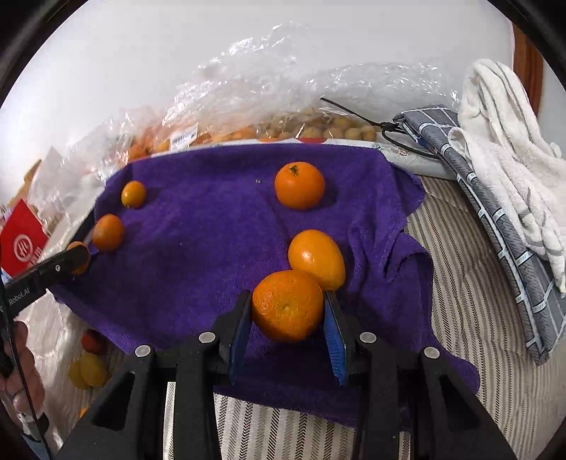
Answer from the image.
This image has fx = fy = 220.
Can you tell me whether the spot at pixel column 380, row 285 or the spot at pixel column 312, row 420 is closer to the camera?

the spot at pixel column 312, row 420

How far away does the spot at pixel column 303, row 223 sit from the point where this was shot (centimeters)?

~17.3 centimeters

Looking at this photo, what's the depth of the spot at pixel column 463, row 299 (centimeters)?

~11.9 centimeters

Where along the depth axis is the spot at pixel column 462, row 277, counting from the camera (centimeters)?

~13.0 centimeters

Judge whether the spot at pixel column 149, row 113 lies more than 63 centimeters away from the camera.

nope

